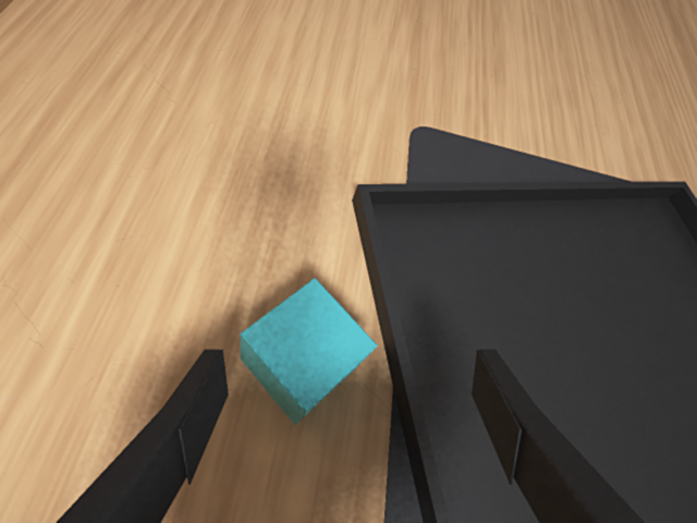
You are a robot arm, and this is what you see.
[request] I want to know how far the block at (304, 349) is from the camera. Roughly is fine.
[reply] 18 centimetres
[request] closer to camera: the tray at (555, 320) or the point at (603, 142)?
[reply] the tray at (555, 320)
[request] Based on this photo, what's the distance between the point at (161, 162) and the tray at (555, 320)? Roughly is fine.
[reply] 26 centimetres
